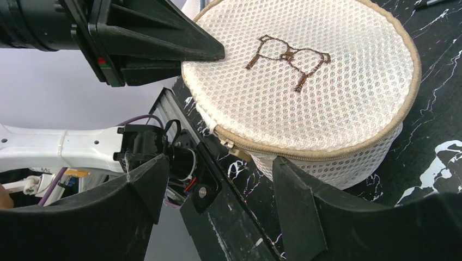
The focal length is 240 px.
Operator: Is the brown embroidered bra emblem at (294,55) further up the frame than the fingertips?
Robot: yes
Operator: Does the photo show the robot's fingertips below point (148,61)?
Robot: yes
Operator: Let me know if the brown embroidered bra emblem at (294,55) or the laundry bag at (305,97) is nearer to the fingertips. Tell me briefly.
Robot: the laundry bag
